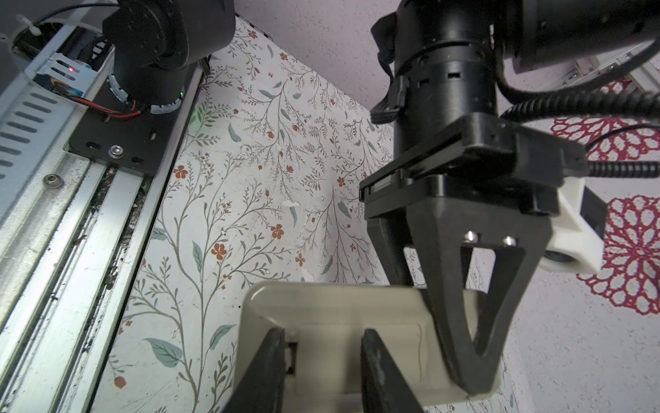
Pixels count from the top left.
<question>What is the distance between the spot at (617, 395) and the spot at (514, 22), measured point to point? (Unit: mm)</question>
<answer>The distance from the spot at (617, 395) to the spot at (514, 22) is 684 millimeters.</answer>
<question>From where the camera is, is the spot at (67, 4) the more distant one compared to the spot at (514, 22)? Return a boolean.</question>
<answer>True</answer>
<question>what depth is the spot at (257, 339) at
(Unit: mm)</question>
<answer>Looking through the camera, the spot at (257, 339) is about 99 millimeters away.</answer>
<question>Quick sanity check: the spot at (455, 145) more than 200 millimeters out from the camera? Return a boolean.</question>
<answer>False</answer>
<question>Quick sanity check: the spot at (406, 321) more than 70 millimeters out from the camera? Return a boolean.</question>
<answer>True</answer>
